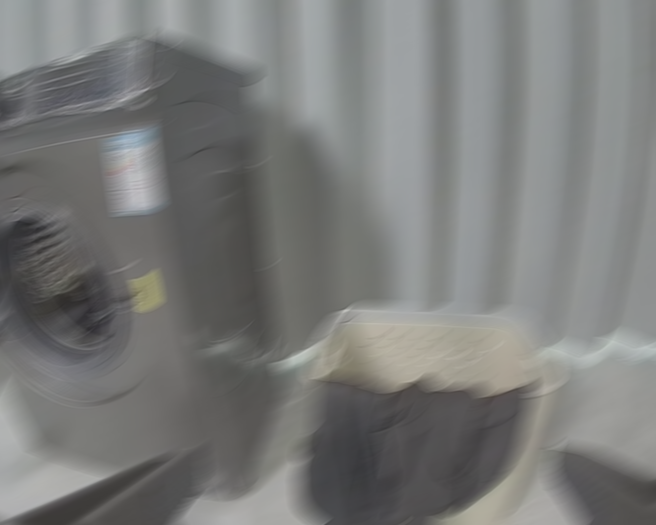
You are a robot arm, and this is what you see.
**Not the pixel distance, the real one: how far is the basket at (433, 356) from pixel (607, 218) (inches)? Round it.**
Best guess: 27 in.

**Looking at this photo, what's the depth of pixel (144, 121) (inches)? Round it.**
That's 18 in.

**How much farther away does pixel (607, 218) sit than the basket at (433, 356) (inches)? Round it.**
Approximately 7 in.

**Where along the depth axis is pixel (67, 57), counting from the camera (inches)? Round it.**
Roughly 18 in.

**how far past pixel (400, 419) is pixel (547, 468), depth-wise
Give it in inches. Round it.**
My estimate is 8 in.

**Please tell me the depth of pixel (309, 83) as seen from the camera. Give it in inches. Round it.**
Its depth is about 37 in.

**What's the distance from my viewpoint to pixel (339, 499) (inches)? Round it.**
Roughly 21 in from the viewpoint.

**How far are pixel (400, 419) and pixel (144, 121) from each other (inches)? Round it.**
Looks like 21 in.

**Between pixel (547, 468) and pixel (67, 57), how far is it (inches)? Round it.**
Best guess: 46 in.

